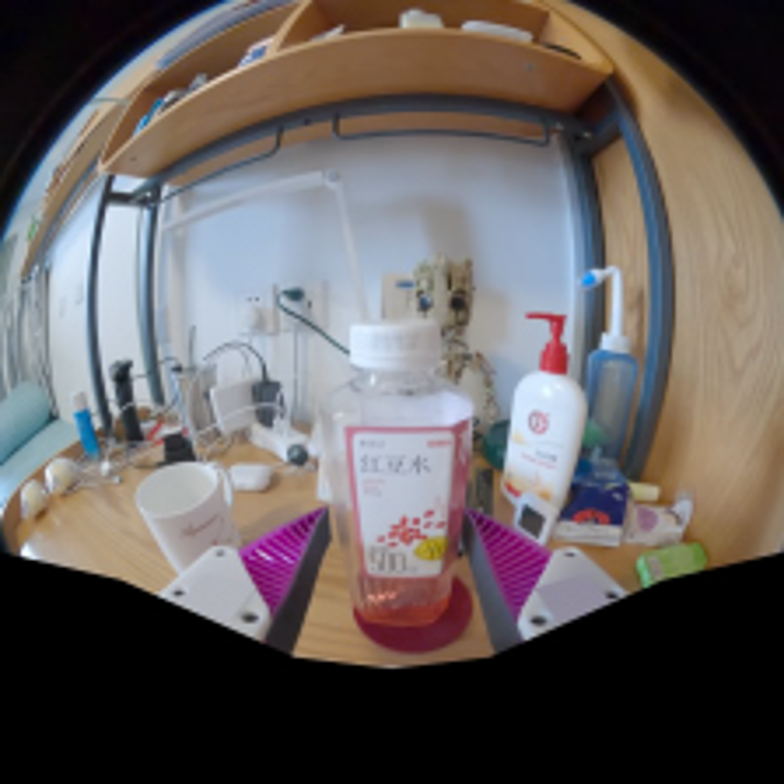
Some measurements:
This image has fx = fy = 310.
(1) the bottle at (x=397, y=439) broader than 3 centimetres
Solution: yes
(2) So how far away from us is the bottle at (x=397, y=439) in this picture (cm)? No need to be exact. Leave out the unit.
Solution: 12
